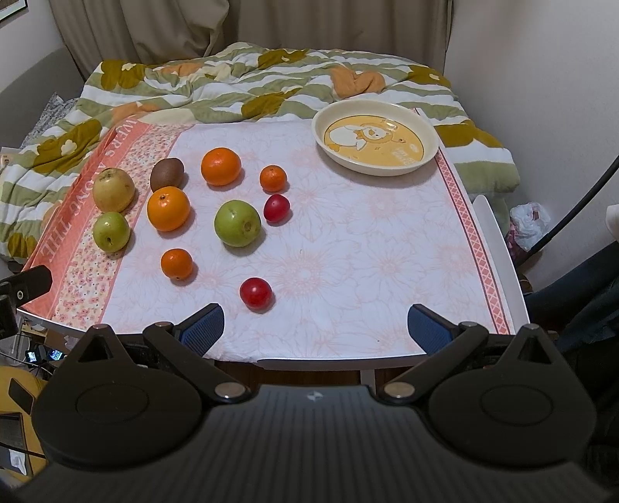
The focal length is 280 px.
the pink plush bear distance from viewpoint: Not in this picture.
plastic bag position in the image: <528, 226>
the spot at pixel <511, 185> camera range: 579 millimetres.
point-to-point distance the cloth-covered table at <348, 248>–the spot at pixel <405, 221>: 85 millimetres.
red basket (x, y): Not visible.
